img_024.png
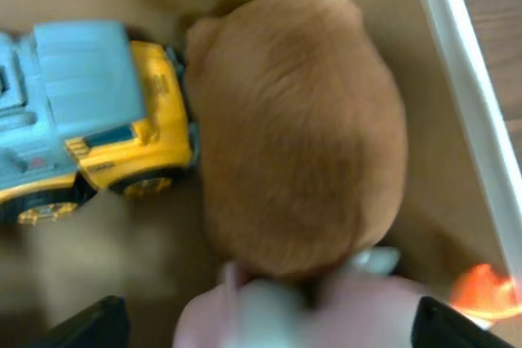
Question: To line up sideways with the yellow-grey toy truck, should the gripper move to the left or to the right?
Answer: left

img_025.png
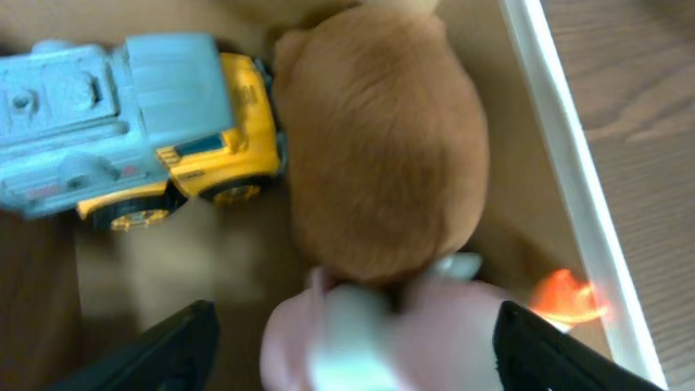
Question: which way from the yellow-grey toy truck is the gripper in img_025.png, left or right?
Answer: right

